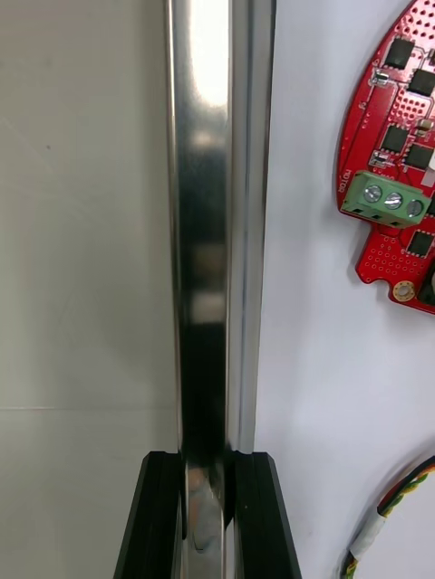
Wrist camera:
- distance camera to pixel <392, 267> (m): 0.11
- sensor-to-pixel <420, 532> distance (m): 0.14
- pixel <159, 202> observed depth (m): 0.11
- pixel <15, 299> depth (from camera) (m): 0.12
